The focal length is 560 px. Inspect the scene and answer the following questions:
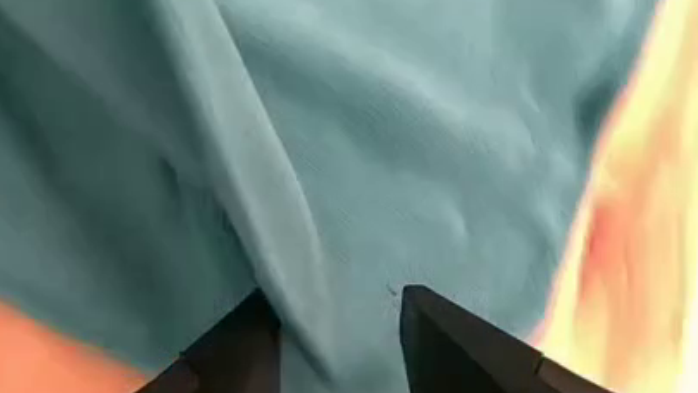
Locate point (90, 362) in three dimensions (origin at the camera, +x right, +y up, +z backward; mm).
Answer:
(-55, -35, -112)

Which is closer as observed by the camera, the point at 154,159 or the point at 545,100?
the point at 154,159

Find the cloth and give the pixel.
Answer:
(295,311)

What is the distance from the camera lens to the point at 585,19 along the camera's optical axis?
16.6cm

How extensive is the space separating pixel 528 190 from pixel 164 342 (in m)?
0.102

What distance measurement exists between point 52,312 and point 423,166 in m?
0.091

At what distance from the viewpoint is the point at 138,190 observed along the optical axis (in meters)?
0.115

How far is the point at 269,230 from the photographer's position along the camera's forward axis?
12.2cm

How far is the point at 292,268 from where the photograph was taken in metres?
0.124

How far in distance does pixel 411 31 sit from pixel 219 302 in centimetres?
8.3

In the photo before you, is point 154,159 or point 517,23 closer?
point 154,159

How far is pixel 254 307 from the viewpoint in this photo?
0.089 meters

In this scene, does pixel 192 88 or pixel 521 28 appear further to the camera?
pixel 521 28

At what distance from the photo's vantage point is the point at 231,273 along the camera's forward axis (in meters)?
0.120

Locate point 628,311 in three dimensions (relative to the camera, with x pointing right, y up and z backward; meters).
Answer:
(0.084, -0.035, -0.177)

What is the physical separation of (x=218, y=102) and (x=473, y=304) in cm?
8.2

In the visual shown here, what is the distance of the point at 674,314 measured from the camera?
7.27 inches

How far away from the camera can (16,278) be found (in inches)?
4.18
